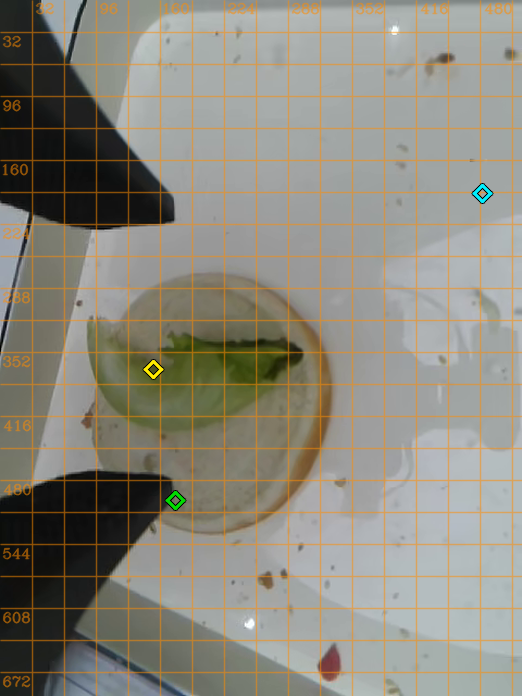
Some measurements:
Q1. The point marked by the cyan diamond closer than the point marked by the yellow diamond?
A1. yes

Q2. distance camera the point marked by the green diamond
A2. 191 millimetres

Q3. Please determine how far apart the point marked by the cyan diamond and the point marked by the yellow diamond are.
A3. 128 millimetres

